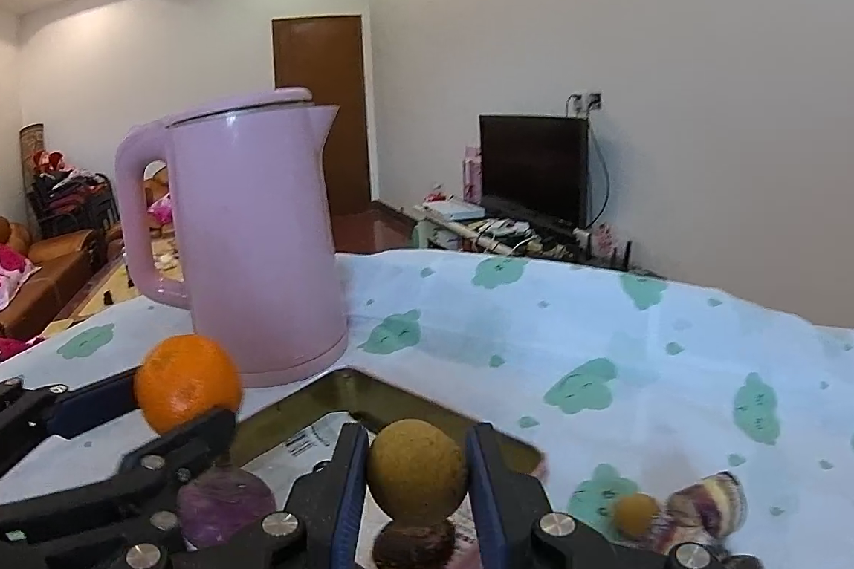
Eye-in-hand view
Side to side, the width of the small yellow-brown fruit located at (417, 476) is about 3 centimetres.
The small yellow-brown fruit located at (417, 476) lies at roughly 10 centimetres from the camera.
